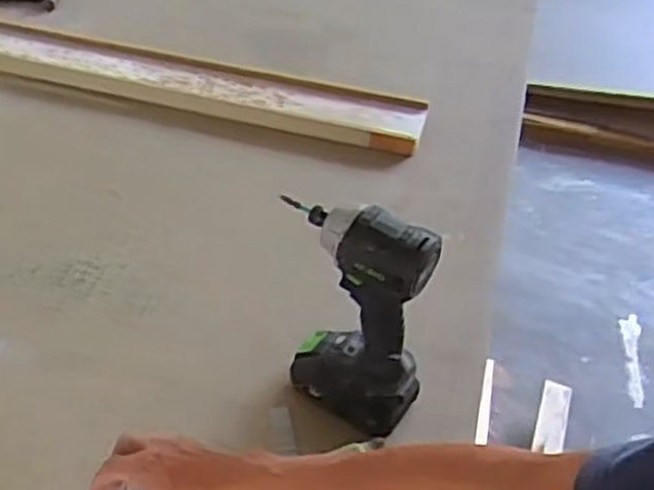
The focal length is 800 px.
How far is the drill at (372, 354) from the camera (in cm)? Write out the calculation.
Opposite edges: (372, 205), (374, 437)
Actual span ≈ 22.4 cm
Span in the image = sqrt((374 - 372)^2 + (437 - 205)^2) = 232 px
Distance = focal length * actual span / span in the image = 800 * 22.4 / 232 = 77.2 cm
